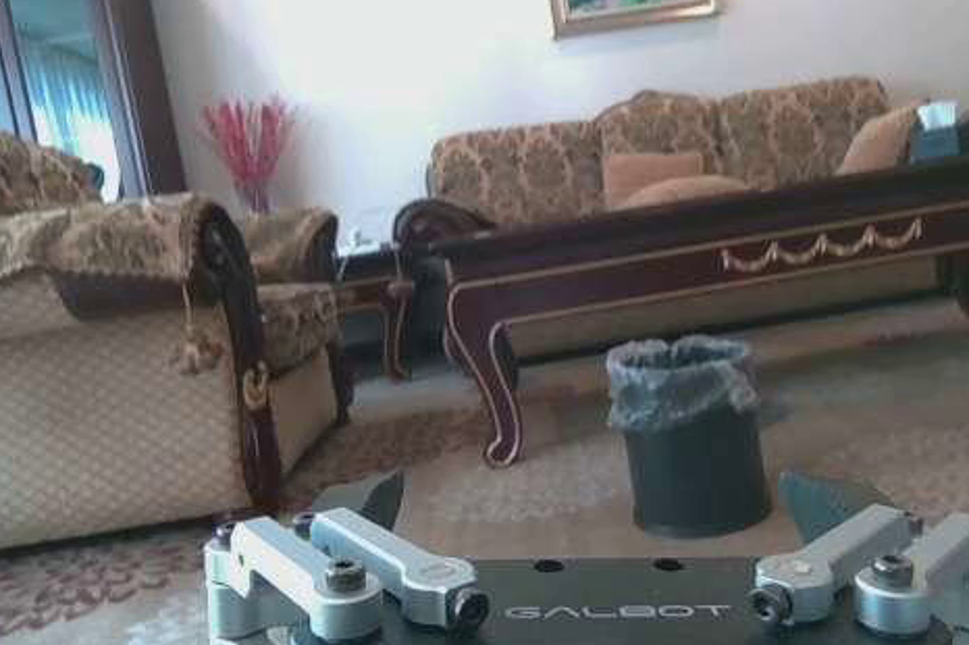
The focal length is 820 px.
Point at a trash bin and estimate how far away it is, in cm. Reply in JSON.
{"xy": [681, 398], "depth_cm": 123.5}
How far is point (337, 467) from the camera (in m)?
2.04
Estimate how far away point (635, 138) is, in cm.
363.5
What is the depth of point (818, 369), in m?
2.24
